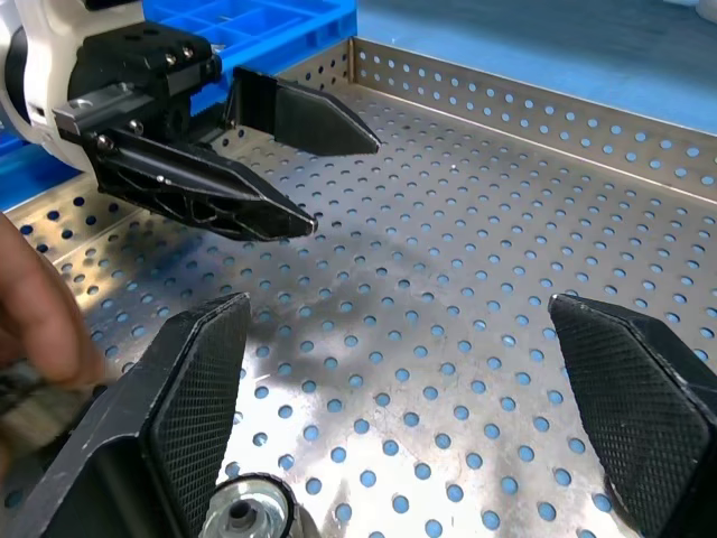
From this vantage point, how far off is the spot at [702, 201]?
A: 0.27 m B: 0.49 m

A

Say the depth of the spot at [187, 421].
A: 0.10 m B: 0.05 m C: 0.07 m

C

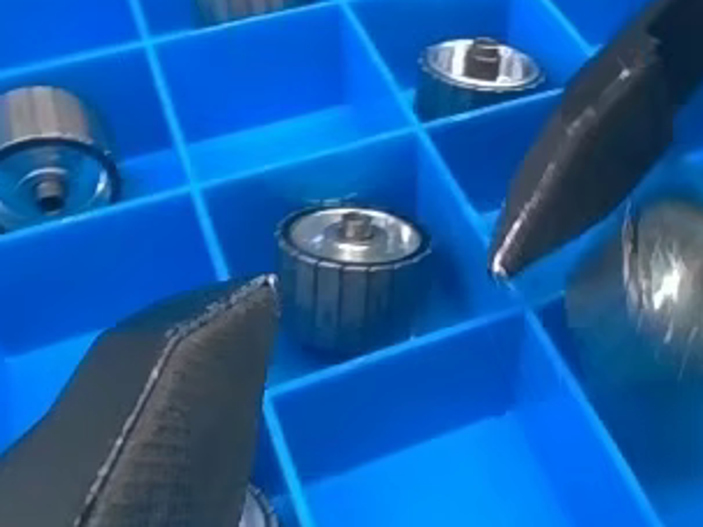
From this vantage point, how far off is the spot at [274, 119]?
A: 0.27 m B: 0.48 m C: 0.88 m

A

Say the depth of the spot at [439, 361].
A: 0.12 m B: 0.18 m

B

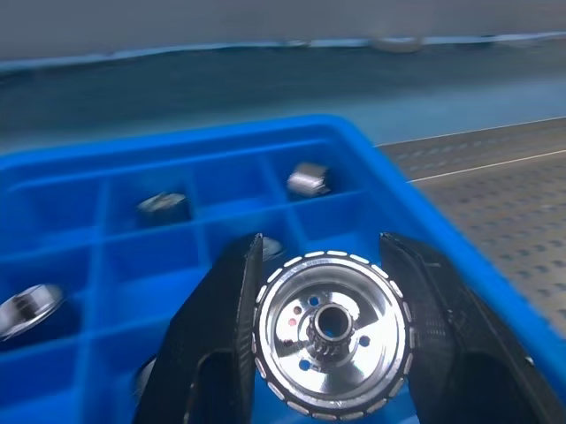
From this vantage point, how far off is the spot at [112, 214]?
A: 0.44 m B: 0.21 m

B

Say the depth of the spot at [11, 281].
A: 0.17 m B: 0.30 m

A

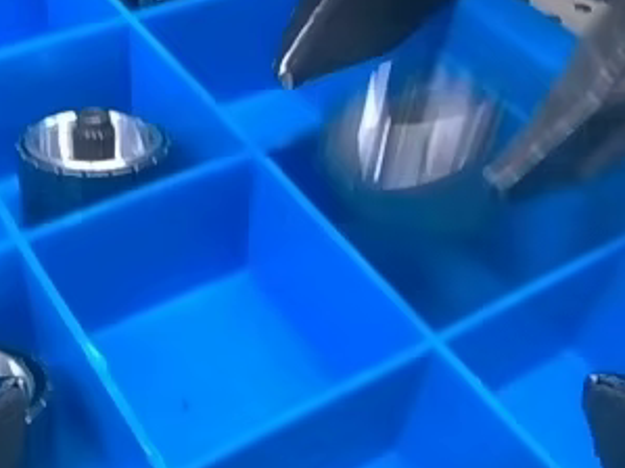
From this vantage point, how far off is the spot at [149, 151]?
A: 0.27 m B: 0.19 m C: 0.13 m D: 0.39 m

B

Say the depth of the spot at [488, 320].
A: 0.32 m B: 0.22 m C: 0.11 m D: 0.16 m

D

